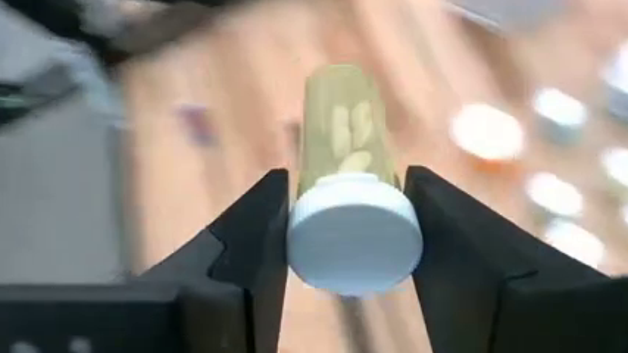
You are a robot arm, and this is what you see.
What gripper opening do I need for the wide white cap near x=355, y=233 in inches? Return JSON. Answer: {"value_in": 1}
Please tell me the depth of the wide white cap near x=355, y=233 as seen from the camera. Answer in inches. Return JSON. Answer: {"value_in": 3}
